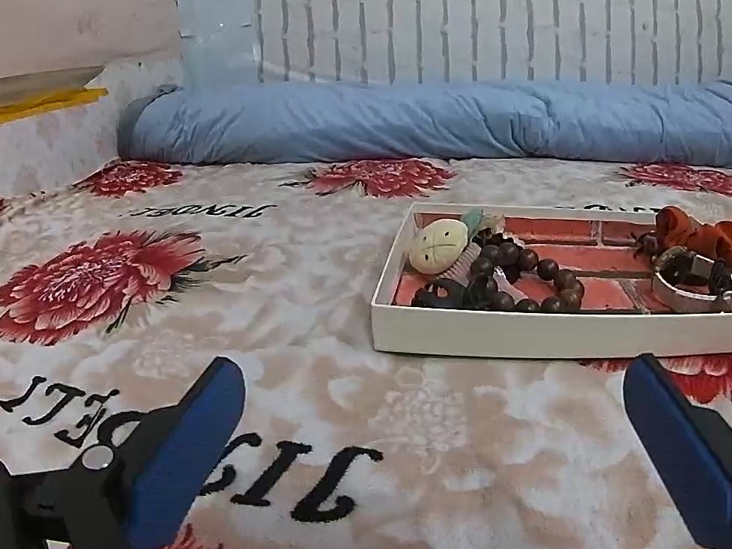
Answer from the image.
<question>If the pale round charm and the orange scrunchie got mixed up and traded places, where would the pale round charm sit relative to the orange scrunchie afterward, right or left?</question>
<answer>right</answer>
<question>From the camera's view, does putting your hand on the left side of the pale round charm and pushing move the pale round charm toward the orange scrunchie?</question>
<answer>yes</answer>
